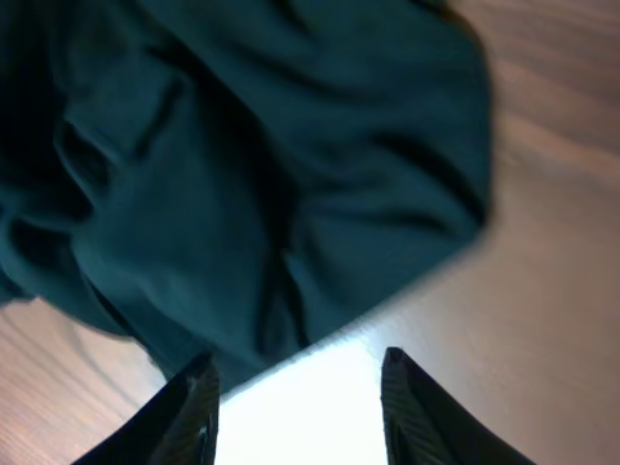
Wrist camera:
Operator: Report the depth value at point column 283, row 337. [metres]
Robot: 0.25 metres
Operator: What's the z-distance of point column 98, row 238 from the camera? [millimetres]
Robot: 227 millimetres
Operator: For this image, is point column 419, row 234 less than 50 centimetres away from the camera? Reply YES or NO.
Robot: YES
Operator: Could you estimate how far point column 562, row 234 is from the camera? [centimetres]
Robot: 23 centimetres
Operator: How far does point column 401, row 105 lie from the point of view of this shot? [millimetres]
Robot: 248 millimetres
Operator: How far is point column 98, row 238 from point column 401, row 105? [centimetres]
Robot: 19 centimetres
